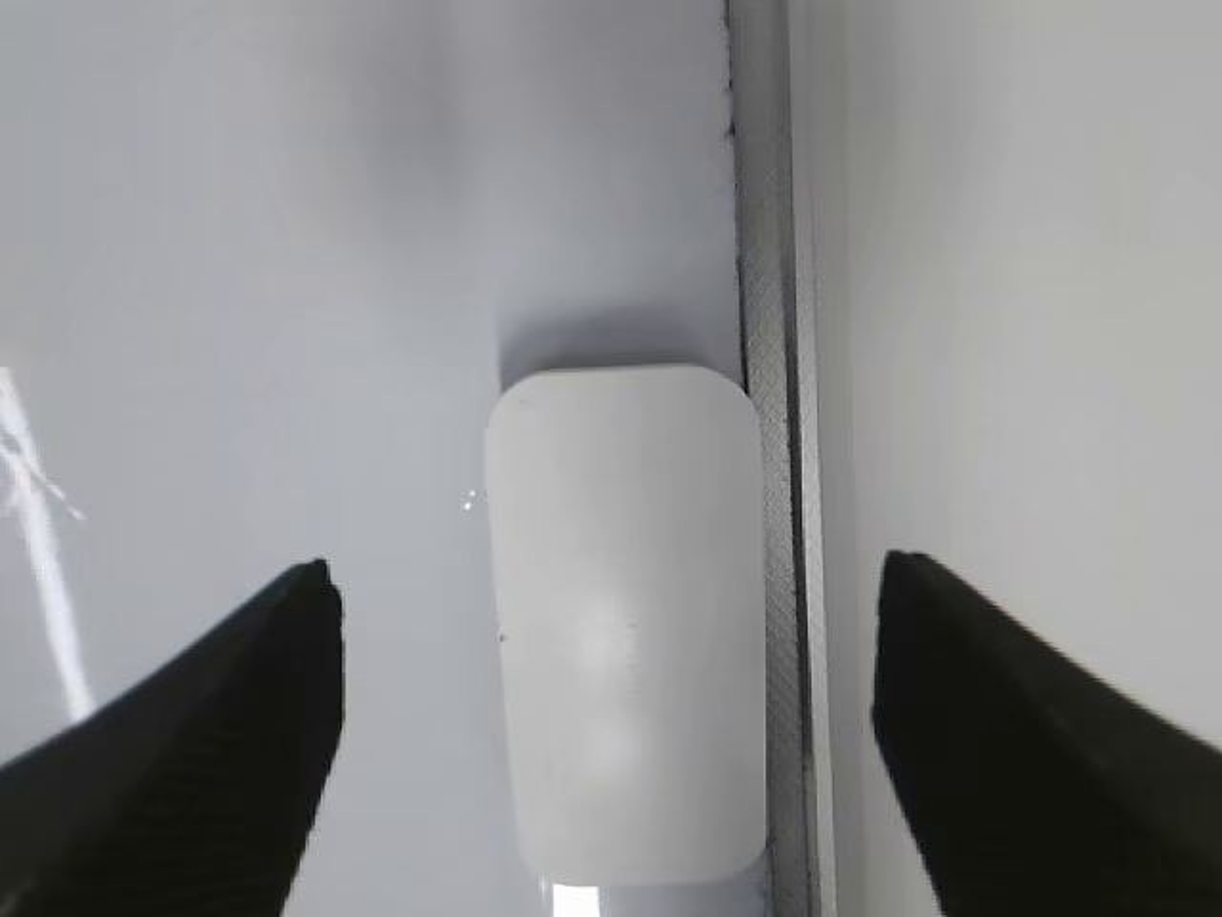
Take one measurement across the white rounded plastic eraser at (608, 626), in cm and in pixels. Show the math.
Actual size ≈ 6.2 cm
Edge pixels: (501, 630), (762, 622)
Size in pixels = √((762 - 501)² + (630 - 622)²) = 261 px
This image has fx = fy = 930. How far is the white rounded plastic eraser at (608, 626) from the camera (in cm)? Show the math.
Distance from the camera = focal length × actual size / size in pixels = 930 × 6.2 / 261 = 22.1 cm
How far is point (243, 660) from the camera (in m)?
0.092
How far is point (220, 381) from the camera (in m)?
0.220
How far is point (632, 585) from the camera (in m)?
0.219
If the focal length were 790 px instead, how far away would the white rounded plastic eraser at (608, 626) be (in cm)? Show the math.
Distance from the camera = focal length × actual size / size in pixels = 790 × 6.2 / 261 = 18.8 cm
